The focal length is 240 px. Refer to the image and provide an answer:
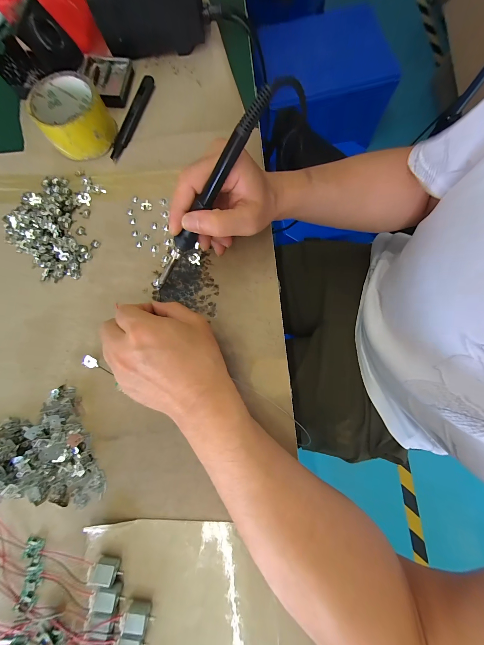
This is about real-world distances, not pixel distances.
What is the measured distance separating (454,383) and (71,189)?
50.0 centimetres

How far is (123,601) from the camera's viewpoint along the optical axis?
226mm

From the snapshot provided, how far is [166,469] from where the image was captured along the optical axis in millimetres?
255

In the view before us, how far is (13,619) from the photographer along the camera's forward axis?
0.226 metres

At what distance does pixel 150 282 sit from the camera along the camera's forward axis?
0.967ft

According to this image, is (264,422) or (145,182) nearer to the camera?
(264,422)

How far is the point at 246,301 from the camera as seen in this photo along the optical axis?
11.25 inches

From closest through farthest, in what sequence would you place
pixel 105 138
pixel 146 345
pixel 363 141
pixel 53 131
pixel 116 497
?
pixel 146 345 → pixel 116 497 → pixel 53 131 → pixel 105 138 → pixel 363 141

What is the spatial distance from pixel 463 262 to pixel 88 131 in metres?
0.440

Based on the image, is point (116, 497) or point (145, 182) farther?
point (145, 182)

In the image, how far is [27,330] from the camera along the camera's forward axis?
0.284 meters

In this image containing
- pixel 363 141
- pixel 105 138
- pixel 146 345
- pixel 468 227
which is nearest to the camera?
pixel 146 345

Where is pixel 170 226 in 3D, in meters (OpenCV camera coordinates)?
(-0.068, -0.091, 0.229)

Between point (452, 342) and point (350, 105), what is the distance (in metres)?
1.223

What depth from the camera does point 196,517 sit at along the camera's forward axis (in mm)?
245

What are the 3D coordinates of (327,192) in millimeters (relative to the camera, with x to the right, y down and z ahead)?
(98, -149, 275)

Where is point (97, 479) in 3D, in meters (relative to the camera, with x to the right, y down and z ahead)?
(-0.151, 0.164, 0.252)

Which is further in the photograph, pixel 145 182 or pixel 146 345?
pixel 145 182

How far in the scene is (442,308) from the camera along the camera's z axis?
23.7 centimetres

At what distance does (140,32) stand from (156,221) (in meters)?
0.278

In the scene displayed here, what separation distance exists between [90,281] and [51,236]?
0.252 feet

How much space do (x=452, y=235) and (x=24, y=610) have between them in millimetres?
537

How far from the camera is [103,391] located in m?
0.271
